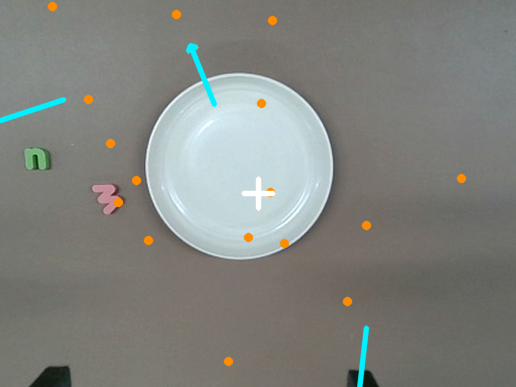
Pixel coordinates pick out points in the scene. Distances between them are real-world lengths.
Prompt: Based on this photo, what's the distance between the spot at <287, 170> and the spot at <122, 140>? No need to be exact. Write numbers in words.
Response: one hundred eighty-five millimetres

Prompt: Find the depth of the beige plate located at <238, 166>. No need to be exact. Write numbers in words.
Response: five hundred seventeen millimetres

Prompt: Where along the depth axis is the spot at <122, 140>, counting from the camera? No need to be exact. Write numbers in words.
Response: five hundred fifteen millimetres

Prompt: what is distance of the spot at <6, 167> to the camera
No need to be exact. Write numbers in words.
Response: five hundred twenty millimetres

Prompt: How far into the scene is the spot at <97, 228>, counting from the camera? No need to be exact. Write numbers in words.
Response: five hundred thirty-two millimetres

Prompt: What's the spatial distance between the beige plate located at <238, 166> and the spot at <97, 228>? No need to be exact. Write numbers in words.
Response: one hundred seventy-eight millimetres

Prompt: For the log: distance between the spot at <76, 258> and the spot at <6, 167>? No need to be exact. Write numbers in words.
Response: one hundred twenty-nine millimetres

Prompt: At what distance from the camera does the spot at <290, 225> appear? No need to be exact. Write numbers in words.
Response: five hundred twenty millimetres

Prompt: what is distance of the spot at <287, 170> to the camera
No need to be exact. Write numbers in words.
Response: five hundred seventeen millimetres

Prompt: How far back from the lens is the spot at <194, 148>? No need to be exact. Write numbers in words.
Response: five hundred twelve millimetres

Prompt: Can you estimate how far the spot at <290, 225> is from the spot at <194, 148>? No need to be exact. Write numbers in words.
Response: one hundred thirty-five millimetres

